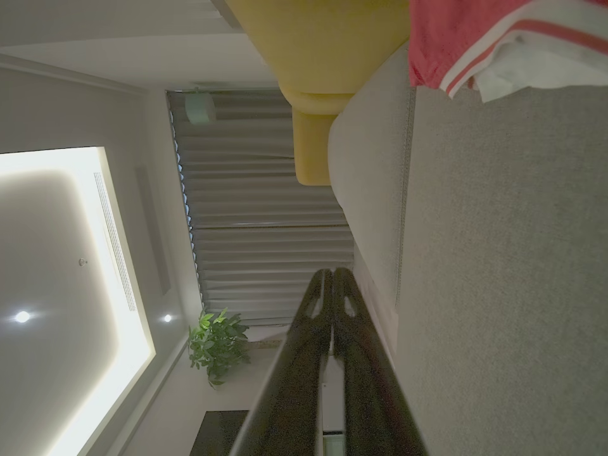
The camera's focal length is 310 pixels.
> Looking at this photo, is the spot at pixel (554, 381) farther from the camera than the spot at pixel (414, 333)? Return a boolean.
false
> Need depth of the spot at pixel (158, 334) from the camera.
3615 millimeters
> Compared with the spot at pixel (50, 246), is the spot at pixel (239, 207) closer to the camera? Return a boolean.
false
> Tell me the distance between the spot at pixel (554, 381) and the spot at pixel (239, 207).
3816 millimeters
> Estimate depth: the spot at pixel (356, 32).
602 millimeters
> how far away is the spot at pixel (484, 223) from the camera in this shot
200 millimeters
